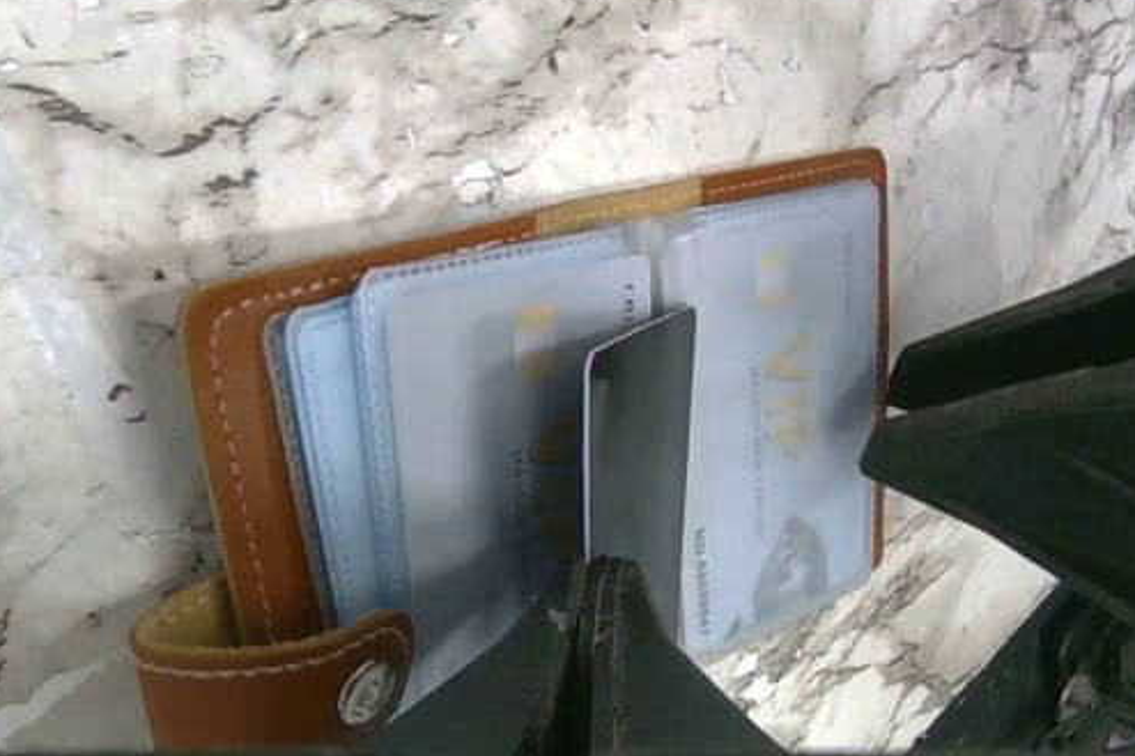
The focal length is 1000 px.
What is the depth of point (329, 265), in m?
0.138
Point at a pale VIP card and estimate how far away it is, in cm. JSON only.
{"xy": [777, 258], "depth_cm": 19.4}
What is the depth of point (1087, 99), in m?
0.284
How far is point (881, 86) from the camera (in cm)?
21.8
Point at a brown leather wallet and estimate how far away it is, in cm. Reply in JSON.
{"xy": [256, 679], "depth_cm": 12.7}
